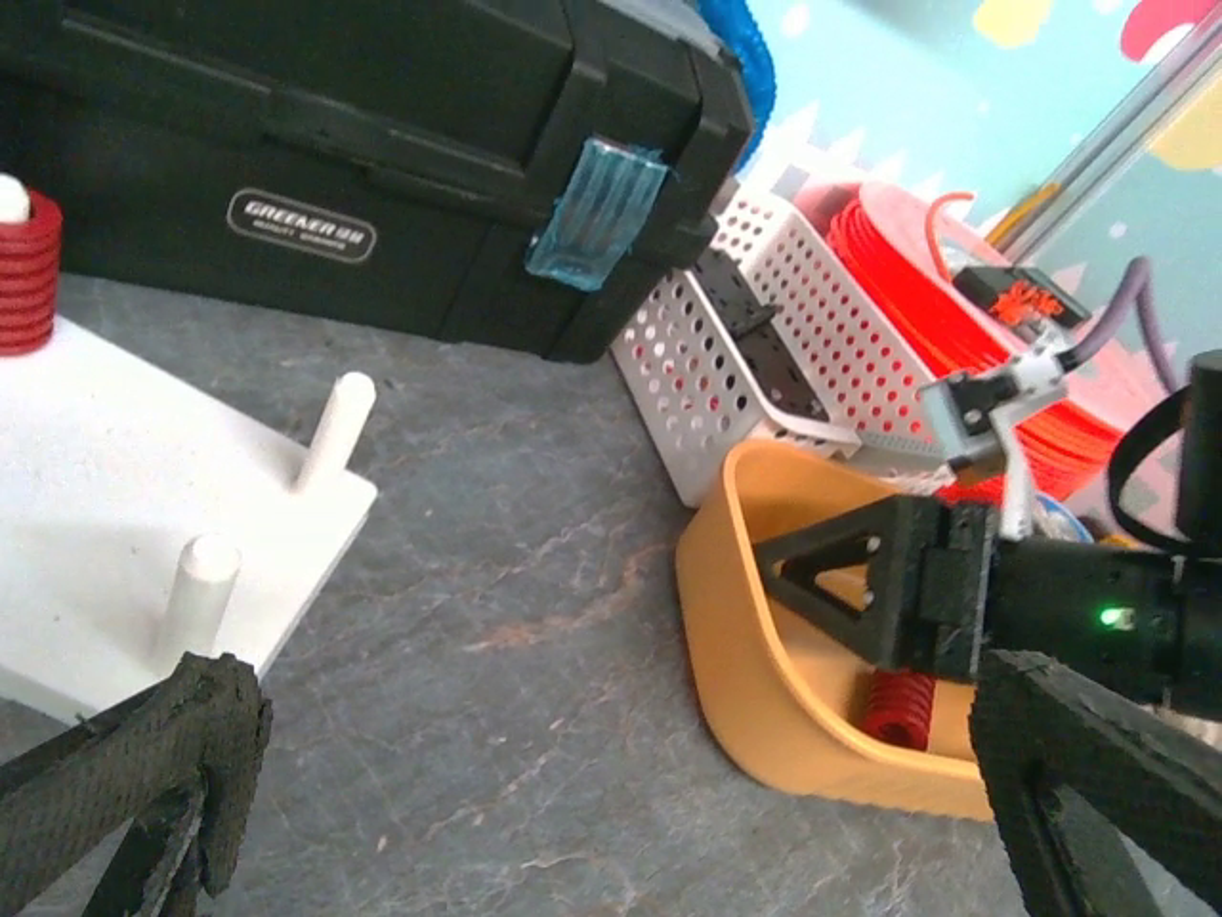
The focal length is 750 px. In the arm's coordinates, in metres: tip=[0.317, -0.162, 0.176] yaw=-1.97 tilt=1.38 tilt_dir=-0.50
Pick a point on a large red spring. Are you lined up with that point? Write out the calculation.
Large red spring: at (31, 329)
Going straight down, the gripper lands: below the image
Gap right in the image ≈ -0.168 m
Gap up in the image ≈ 0.171 m
Image right, in the arm's axes = (cos(yaw), sin(yaw)) = (cos(-1.97), sin(-1.97)) = (-0.389, -0.921)
Image up, in the arm's axes = (-sin(yaw), cos(yaw)) = (0.921, -0.389)
Move = gap right · image right + gap up · image up = -0.168 · (-0.389, -0.921) + 0.171 · (0.921, -0.389) = (0.223, 0.088) m
Target = tip + move = (0.317, -0.162) + (0.223, 0.088) = (0.540, -0.074) m
Distance to move = √(0.223² + 0.088²) = 0.240 m
Lined up (within 0.02 m)? 0.240 ≥ 0.02, so no
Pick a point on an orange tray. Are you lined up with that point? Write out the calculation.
Orange tray: at (783, 688)
Going straight down, the gripper lands: below the image
Gap right in the image ≈ 0.119 m
Gap up in the image ≈ 0.112 m
Image right, in the arm's axes = (cos(yaw), sin(yaw)) = (cos(-1.97), sin(-1.97)) = (-0.389, -0.921)
Image up, in the arm's axes = (-sin(yaw), cos(yaw)) = (0.921, -0.389)
Move = gap right · image right + gap up · image up = 0.119 · (-0.389, -0.921) + 0.112 · (0.921, -0.389) = (0.057, -0.153) m
Target = tip + move = (0.317, -0.162) + (0.057, -0.153) = (0.374, -0.315) m
Distance to move = √(0.057² + (-0.153)²) = 0.163 m
Lined up (within 0.02 m)? 0.163 ≥ 0.02, so no
